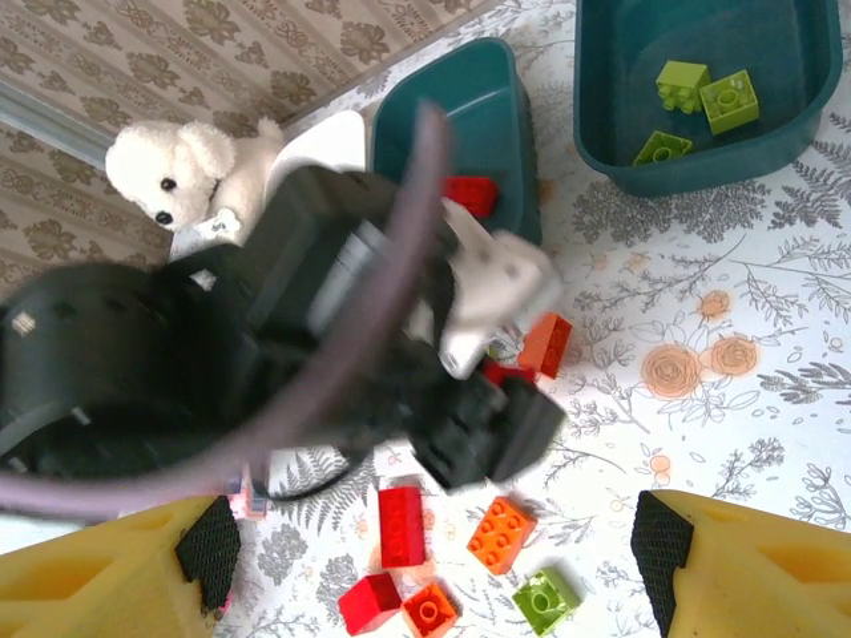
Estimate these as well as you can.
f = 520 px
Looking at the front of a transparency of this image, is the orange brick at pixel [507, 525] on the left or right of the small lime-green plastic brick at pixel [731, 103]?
left
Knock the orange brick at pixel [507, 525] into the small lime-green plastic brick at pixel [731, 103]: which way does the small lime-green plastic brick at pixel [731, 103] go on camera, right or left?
right
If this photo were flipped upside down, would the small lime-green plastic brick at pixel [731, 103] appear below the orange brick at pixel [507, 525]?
yes
